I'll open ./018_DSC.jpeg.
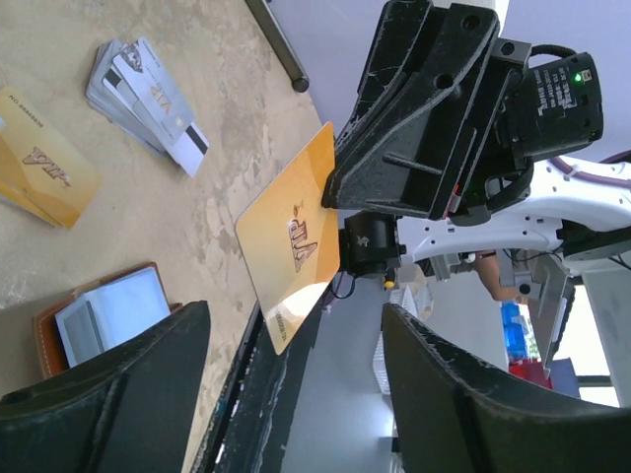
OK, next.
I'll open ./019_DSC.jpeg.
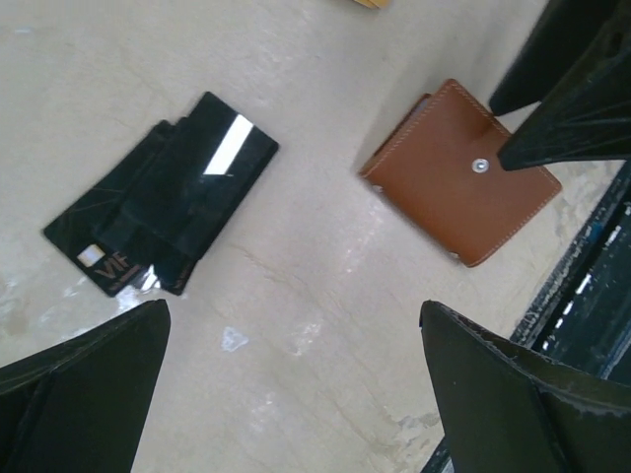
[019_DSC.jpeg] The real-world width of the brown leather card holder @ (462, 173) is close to 104 mm.
